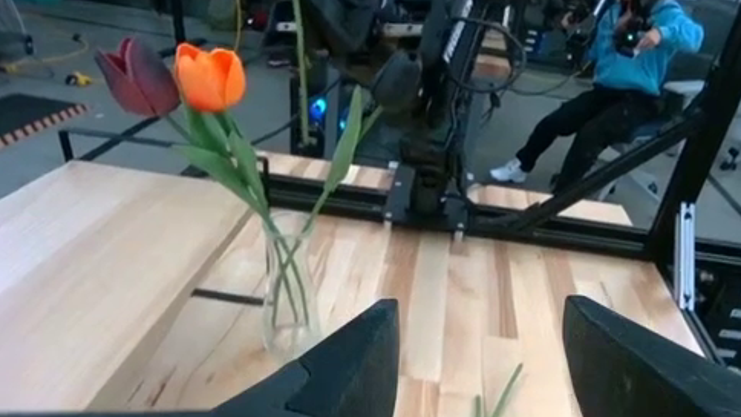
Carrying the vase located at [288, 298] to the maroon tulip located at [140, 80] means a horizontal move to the left in the frame.
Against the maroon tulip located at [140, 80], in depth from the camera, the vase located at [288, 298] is farther.
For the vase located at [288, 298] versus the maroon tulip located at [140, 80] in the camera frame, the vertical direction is down.
